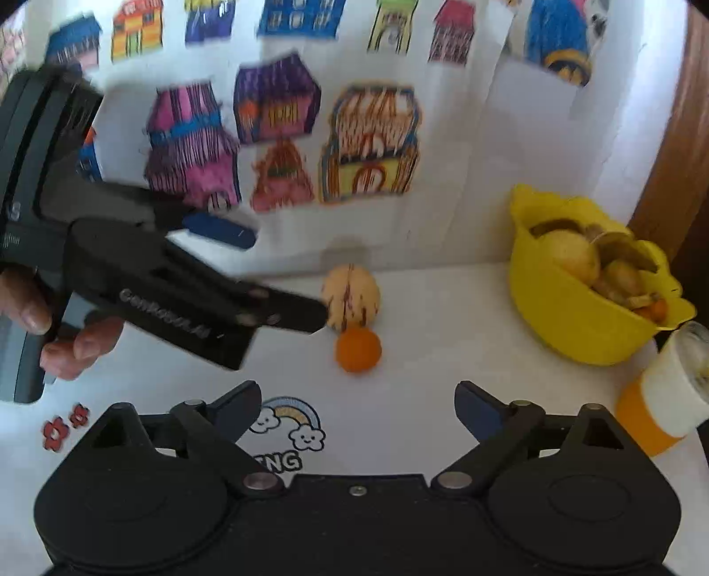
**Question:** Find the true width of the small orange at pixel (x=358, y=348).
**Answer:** Roughly 3.4cm.

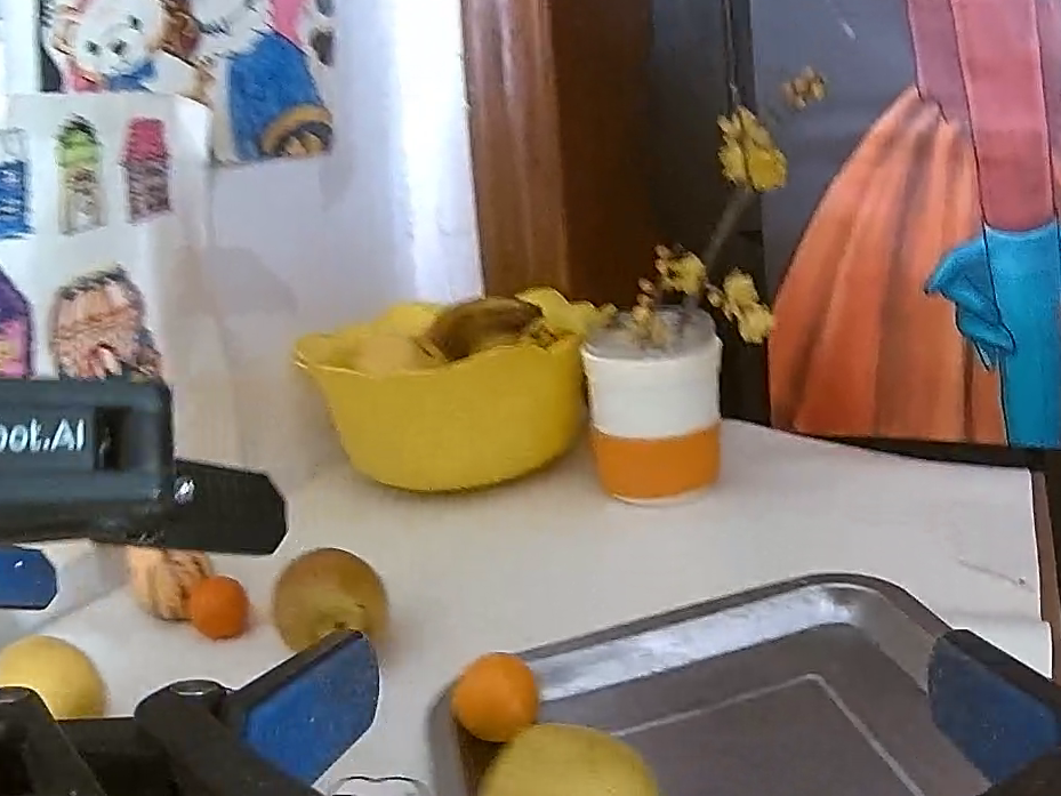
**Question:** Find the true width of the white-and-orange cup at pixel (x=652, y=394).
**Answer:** Roughly 7.6cm.

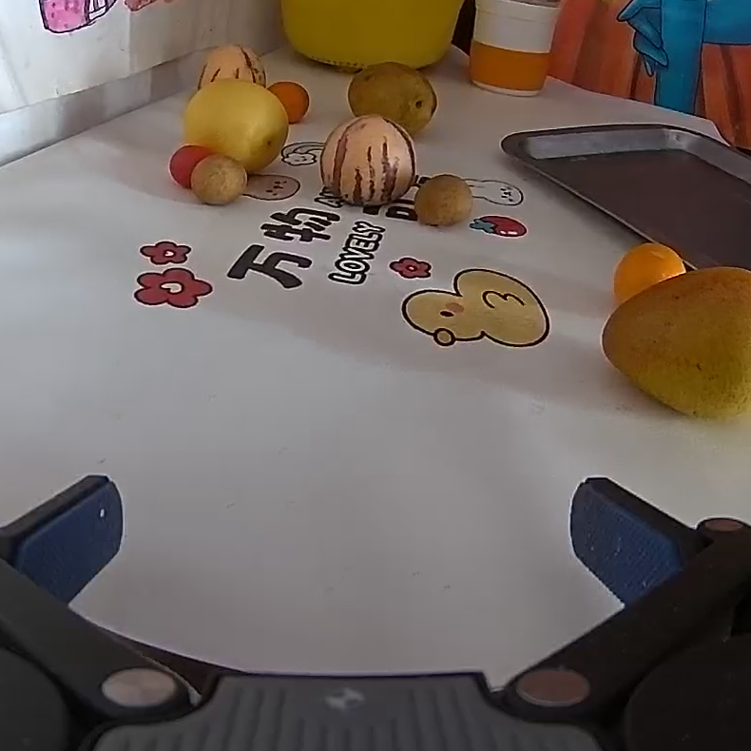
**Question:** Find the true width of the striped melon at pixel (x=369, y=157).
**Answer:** Roughly 4.9cm.

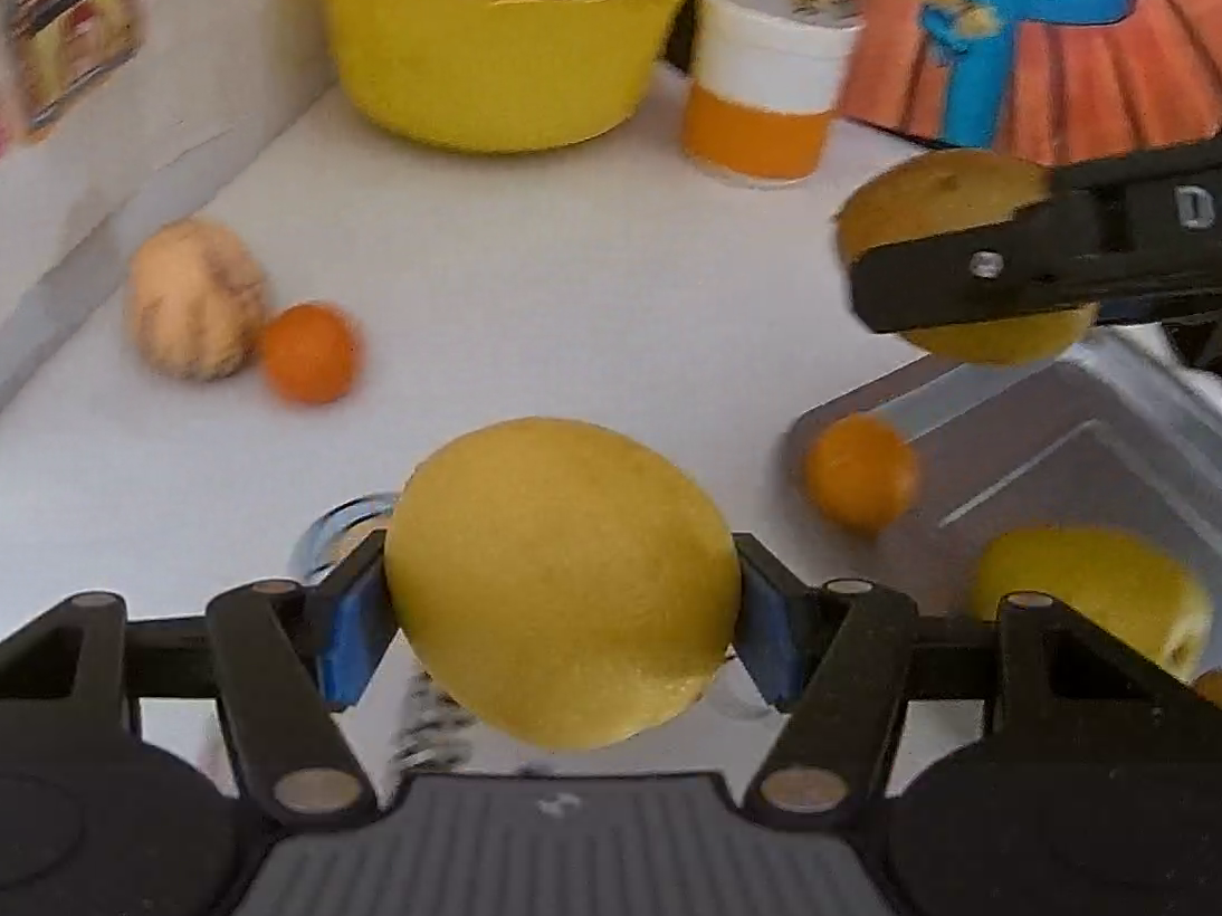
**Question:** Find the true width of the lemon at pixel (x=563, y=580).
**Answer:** Roughly 5.7cm.

